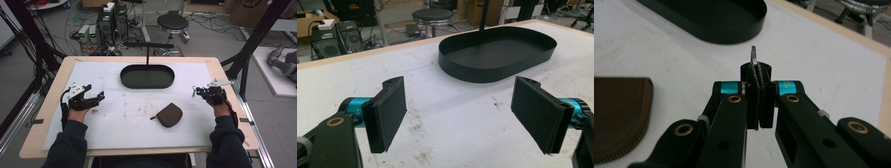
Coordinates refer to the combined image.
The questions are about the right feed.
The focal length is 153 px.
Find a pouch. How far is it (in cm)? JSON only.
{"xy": [621, 118], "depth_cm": 14.2}
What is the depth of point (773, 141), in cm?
17.1
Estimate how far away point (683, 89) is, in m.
0.20
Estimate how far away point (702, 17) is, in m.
0.28
